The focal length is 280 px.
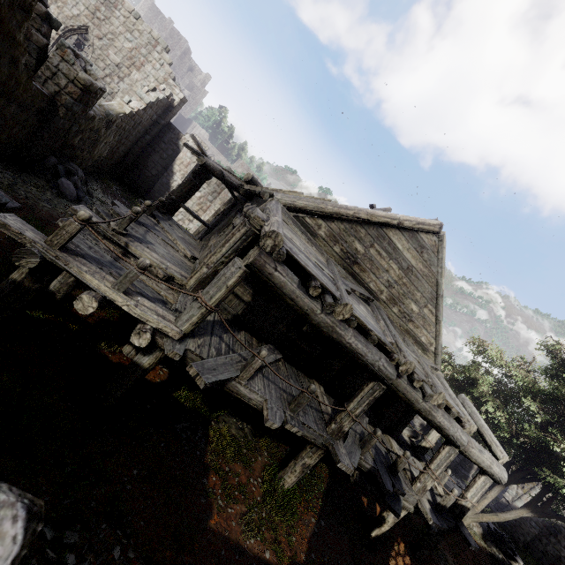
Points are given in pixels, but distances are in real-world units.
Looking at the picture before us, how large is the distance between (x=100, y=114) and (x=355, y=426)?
697 inches

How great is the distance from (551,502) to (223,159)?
2863 inches

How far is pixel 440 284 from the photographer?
9.16m

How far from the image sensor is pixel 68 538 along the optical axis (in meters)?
3.68

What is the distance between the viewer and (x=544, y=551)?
20.2 metres

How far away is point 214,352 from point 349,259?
4792 mm

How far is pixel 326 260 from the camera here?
788cm

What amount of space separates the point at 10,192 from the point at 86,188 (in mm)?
5451

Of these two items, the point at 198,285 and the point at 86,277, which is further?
the point at 198,285

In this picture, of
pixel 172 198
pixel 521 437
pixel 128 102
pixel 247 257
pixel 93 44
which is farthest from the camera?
pixel 93 44

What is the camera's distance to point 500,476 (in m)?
9.28

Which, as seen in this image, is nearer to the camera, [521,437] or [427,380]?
[427,380]

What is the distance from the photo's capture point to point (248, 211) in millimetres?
8008

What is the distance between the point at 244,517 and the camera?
224 inches

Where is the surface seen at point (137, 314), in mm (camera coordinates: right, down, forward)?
(-2472, 548, 4809)

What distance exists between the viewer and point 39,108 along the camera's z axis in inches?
396

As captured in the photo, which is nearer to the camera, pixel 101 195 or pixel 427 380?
pixel 427 380

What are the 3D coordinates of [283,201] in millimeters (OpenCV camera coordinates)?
(35, -2123, 7426)

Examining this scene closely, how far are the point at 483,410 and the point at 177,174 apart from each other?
977 inches

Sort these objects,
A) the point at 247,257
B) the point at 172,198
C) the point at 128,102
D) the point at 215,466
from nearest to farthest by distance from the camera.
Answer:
the point at 247,257 → the point at 215,466 → the point at 172,198 → the point at 128,102

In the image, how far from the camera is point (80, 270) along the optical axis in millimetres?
4473

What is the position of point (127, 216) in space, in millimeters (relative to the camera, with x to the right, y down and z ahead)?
(-3599, -1528, 6562)

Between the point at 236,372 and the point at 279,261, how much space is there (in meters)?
2.41
